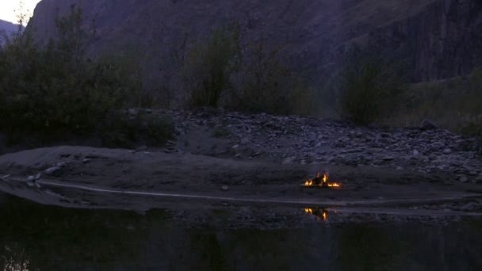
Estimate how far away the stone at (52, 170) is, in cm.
1422.7
